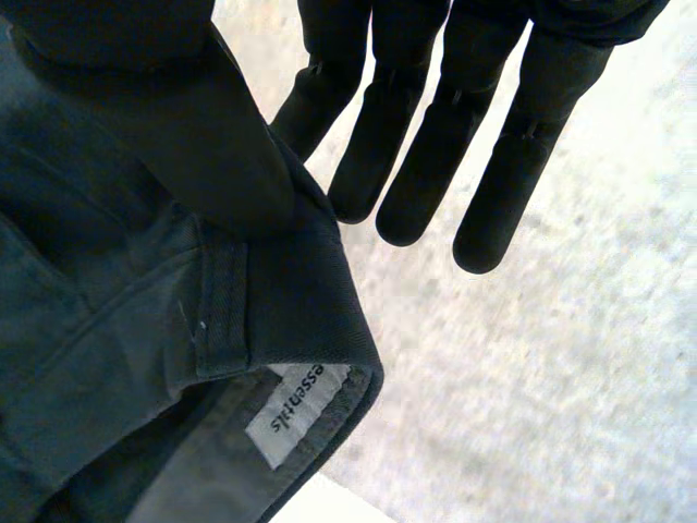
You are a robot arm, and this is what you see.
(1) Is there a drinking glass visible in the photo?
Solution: No, there is no drinking glass visible in the photo.
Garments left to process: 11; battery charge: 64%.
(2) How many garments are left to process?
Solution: There are 11 garments left to process.
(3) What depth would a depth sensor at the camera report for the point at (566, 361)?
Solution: ~67.7 centimetres
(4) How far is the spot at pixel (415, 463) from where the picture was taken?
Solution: ~73.8 centimetres
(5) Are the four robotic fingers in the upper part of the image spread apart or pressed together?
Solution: The four robotic fingers are spread apart, with gaps visible between them.
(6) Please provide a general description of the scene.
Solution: A black robotic hand with jointed fingers is positioned at a dark garment, with its thumb resting against the fabric. A light-coloured label is sewn inside the edge of the garment. The background is a pale, speckled surface.
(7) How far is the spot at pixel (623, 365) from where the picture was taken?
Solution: ~65.5 centimetres
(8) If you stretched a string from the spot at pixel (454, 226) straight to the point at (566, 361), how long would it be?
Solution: ~28.0 centimetres
